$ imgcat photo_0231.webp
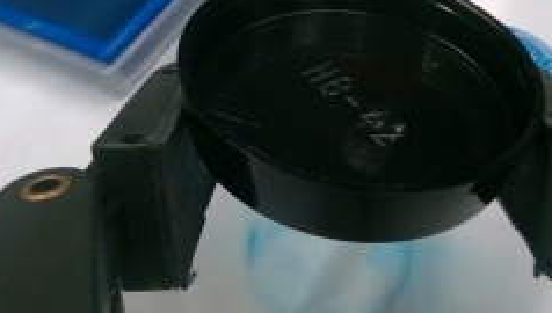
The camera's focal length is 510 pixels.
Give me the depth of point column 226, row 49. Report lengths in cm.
8.5

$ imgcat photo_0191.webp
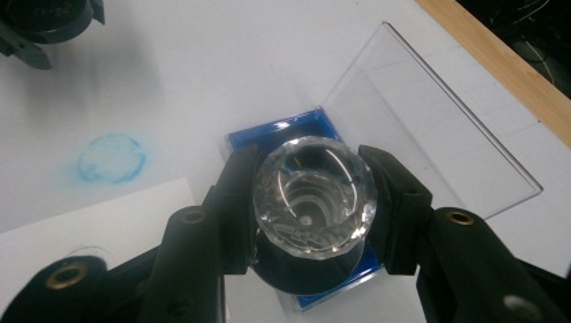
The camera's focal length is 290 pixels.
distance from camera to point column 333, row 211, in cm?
8.8

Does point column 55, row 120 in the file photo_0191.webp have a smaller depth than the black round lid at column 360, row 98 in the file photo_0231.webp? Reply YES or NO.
NO

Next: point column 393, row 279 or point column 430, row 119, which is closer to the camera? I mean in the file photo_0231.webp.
point column 430, row 119

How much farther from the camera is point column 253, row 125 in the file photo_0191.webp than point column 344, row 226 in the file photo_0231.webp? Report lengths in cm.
19.2

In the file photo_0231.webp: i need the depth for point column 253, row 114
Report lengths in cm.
7.9

